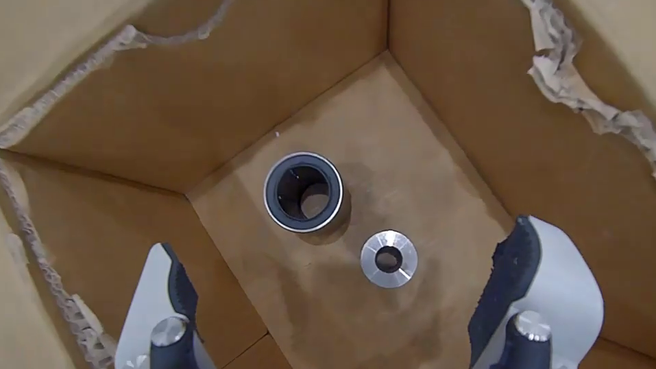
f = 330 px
To get to the smaller silver bushing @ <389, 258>, must the cardboard box @ <127, 140> move right or left in the picture? Answer: Right.
Would the robot find the smaller silver bushing too wide for its fingers, which open to 0.063 m? Answer: No.
Considering only the vertical axis of the image, is the cardboard box @ <127, 140> down or up from the smaller silver bushing? Answer: Up.
